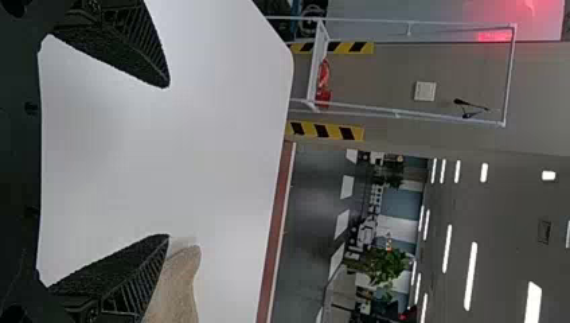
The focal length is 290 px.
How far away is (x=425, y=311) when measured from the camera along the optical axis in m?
9.097

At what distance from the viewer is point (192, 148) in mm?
349

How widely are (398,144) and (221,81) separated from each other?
1.826 m

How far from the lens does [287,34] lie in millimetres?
2350

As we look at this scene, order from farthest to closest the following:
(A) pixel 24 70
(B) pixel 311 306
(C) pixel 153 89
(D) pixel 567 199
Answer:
(B) pixel 311 306 > (D) pixel 567 199 > (C) pixel 153 89 > (A) pixel 24 70

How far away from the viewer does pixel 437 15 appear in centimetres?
196.2

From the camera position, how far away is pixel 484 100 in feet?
5.955

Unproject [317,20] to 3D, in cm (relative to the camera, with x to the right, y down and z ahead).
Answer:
(20.9, -89.2, 185.4)

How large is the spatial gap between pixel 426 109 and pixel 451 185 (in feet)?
25.027

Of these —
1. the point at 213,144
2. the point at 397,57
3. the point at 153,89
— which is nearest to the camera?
the point at 153,89

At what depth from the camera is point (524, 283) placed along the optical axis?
3502 mm

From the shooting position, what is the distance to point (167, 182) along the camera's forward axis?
12.46 inches

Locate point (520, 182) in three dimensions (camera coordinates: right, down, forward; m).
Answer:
(3.273, 0.306, 4.000)

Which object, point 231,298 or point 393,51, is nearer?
point 231,298

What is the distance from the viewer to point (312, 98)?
6.223 ft

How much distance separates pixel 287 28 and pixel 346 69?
61.4 centimetres

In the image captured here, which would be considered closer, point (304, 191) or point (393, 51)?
point (393, 51)

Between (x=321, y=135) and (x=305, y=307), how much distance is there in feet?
11.593

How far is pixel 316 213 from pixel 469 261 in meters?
3.676

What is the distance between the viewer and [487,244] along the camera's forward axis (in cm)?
496.6

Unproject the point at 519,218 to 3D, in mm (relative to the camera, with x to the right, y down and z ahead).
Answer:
(3156, 786, 3879)

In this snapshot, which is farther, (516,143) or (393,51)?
(393,51)

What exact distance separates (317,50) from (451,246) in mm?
7450
